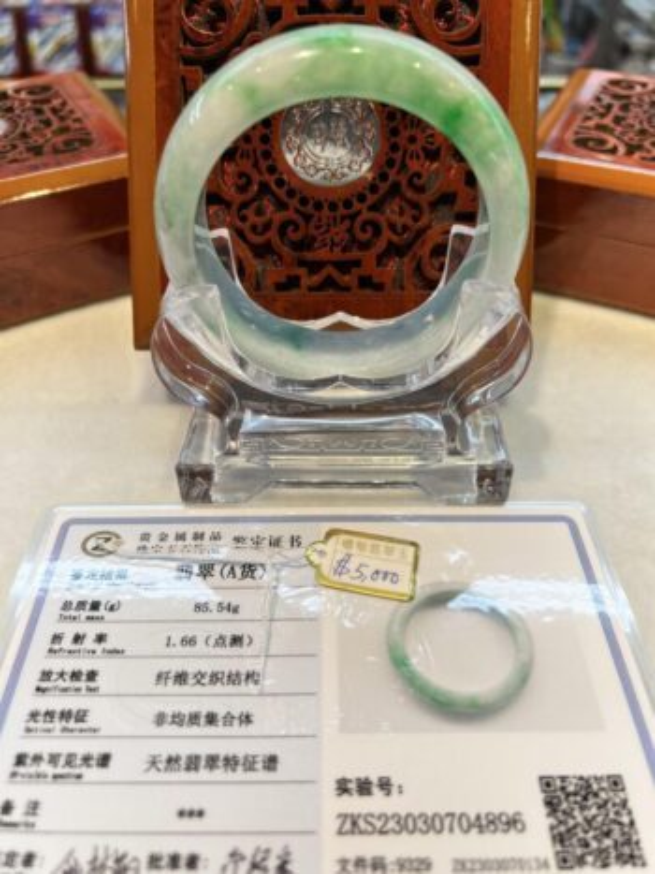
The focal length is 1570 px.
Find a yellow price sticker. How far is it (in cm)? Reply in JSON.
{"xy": [365, 564], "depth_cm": 29.2}
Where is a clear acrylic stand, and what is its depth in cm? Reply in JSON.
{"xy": [350, 422], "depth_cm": 31.2}
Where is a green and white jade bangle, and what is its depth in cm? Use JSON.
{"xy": [339, 77], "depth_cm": 28.1}
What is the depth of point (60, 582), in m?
0.288
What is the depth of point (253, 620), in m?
0.279
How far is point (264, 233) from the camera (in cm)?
34.1
